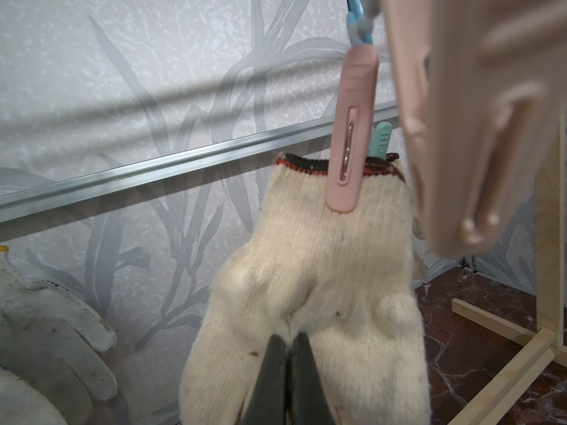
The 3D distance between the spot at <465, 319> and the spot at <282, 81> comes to 21.0 inches.
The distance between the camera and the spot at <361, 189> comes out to 3.9 inches.
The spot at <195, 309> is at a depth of 17.1 inches.
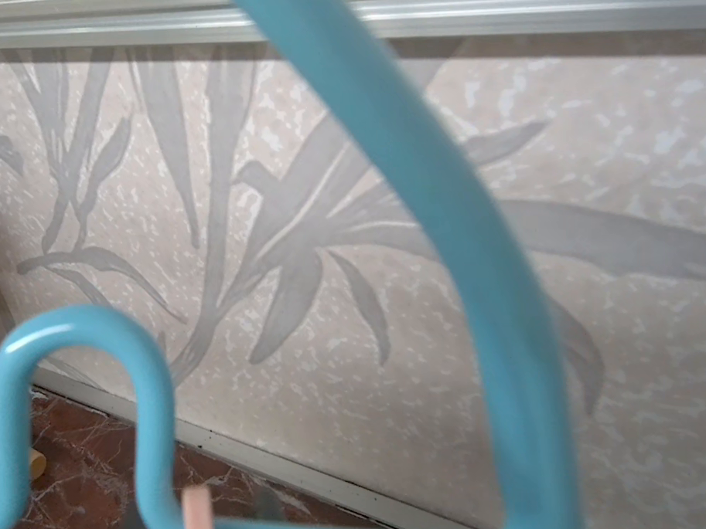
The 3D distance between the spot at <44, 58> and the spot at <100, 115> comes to 2.3 inches.
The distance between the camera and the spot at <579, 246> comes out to 13.1 inches.
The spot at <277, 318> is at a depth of 16.9 inches.
